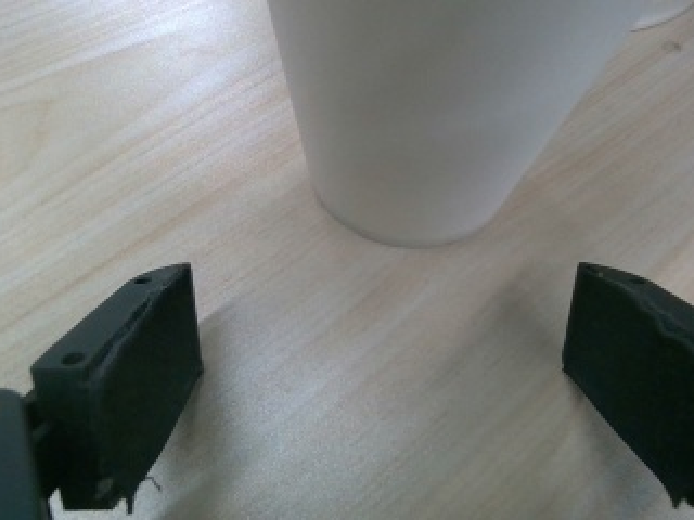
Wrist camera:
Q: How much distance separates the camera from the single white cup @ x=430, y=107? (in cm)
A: 7.4 centimetres
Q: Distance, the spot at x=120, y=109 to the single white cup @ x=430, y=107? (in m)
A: 0.106 metres
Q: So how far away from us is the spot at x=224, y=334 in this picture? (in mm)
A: 107 millimetres
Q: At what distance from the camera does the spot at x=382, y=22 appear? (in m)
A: 0.062 metres
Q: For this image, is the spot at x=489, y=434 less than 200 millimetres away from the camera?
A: yes
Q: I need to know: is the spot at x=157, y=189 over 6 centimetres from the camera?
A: yes
